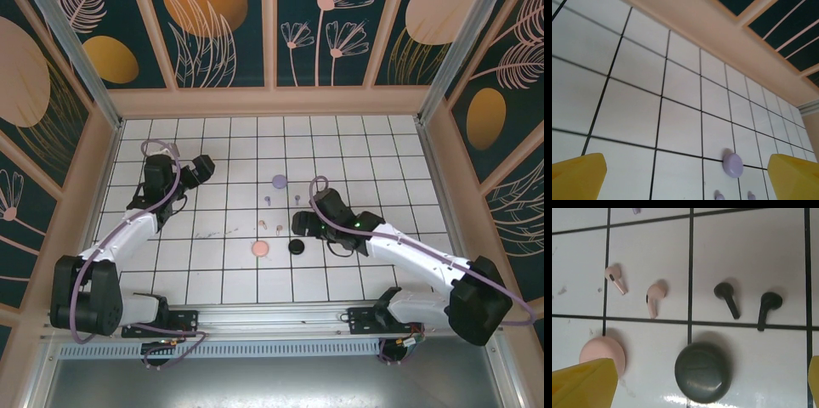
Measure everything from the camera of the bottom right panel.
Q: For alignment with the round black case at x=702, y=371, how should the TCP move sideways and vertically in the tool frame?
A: 0.6 cm to the left; 6.9 cm down.
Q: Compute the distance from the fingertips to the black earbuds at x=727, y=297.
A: 9.7 cm.
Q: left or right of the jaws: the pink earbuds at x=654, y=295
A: Left.
